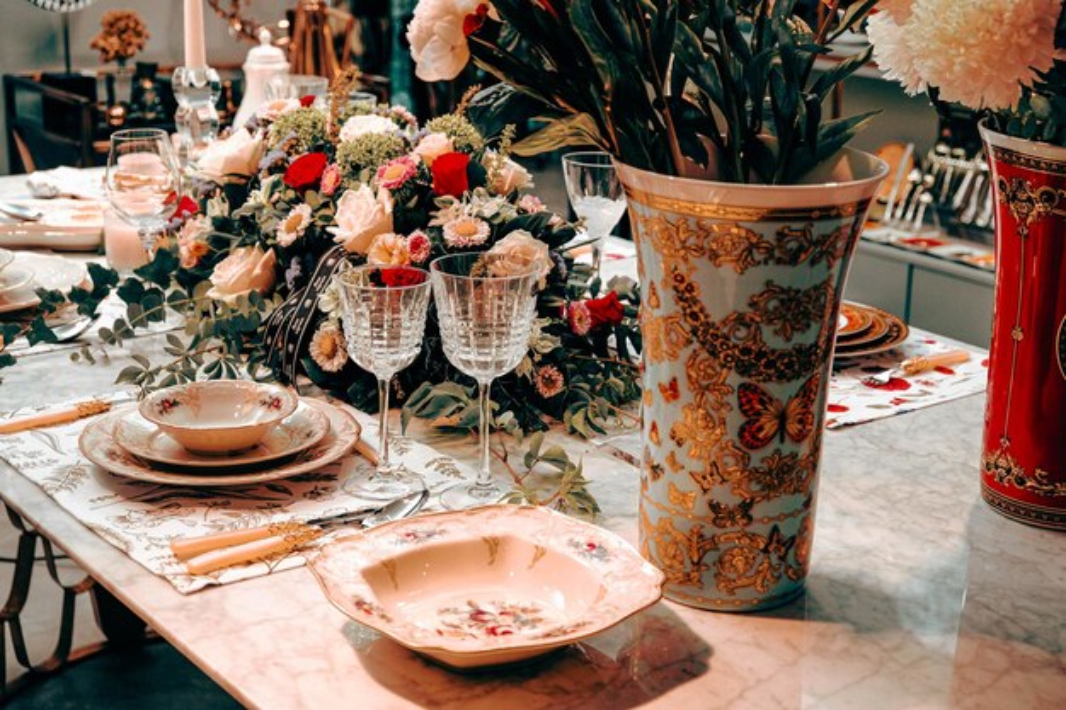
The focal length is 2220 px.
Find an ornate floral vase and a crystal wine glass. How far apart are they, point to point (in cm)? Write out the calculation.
Ornate floral vase: at (739, 372), depth ≈ 164.3 cm
Crystal wine glass: at (484, 339), depth ≈ 185.2 cm
Gap across the image ≈ 19.5 cm
Depth gap = 185.2 - 164.3 = 20.9 cm
Total distance = sqrt(gap across the image^2 + depth gap^2) = sqrt(19.5^2 + 20.9^2) = 28.6 cm
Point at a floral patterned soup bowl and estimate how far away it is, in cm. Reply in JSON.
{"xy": [487, 581], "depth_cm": 171.1}
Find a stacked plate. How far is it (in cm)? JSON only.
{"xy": [235, 467], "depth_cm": 190.9}
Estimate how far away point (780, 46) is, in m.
1.596
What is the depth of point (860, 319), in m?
2.395
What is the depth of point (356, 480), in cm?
192.3
